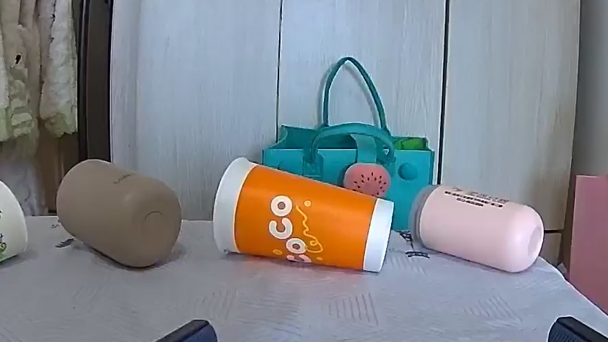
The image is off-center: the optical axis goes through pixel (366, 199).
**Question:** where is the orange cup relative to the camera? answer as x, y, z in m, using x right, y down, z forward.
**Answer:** (-0.082, 0.004, 0.390)

